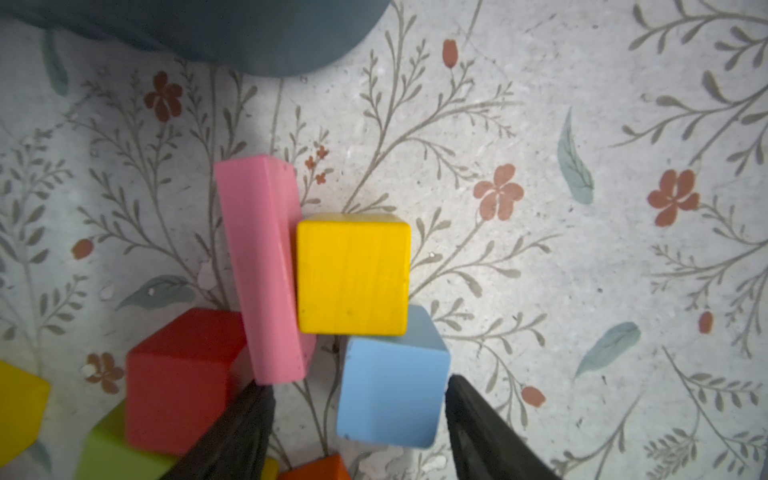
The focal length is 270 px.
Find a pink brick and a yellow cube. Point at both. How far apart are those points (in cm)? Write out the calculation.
Pink brick: pixel (262, 270), depth ~ 7.8 cm
Yellow cube: pixel (353, 274), depth ~ 8.2 cm
Difference in the image plane ~ 2.6 cm
Depth difference = 8.2 - 7.8 = 0.4 cm
Total distance = sqrt(difference in the image plane**2 + depth difference**2) = sqrt(2.6**2 + 0.4**2) = 2.6 cm
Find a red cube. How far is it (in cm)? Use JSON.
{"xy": [183, 378], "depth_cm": 8.0}
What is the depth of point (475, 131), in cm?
10.2
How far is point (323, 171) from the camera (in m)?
0.103
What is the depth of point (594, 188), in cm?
10.4
